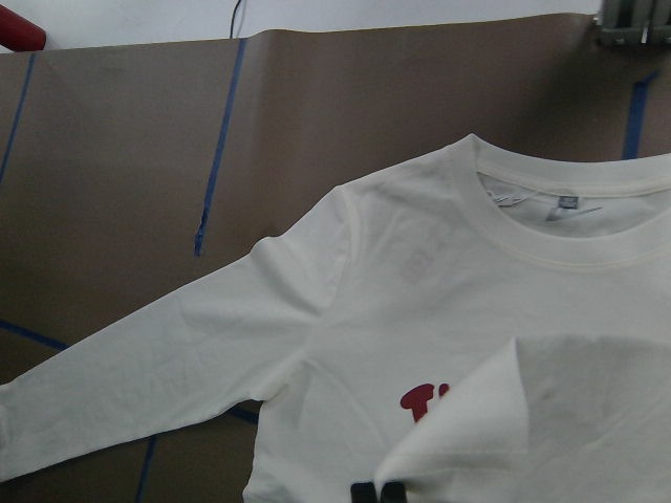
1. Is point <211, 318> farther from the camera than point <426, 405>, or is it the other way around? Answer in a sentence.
Of point <211, 318> and point <426, 405>, the one sitting further away is point <211, 318>.
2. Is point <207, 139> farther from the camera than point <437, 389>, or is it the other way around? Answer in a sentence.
Of point <207, 139> and point <437, 389>, the one sitting further away is point <207, 139>.
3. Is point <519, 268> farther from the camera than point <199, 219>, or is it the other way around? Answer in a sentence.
Of point <519, 268> and point <199, 219>, the one sitting further away is point <199, 219>.
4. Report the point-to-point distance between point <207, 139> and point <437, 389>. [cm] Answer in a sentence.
distance from point <207, 139> to point <437, 389> is roughly 36.7 cm
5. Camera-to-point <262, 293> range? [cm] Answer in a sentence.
Point <262, 293> has a depth from the camera of 48.5 cm.
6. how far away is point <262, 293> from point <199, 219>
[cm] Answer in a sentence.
The straight-line distance between point <199, 219> and point <262, 293> is 12.1 cm.
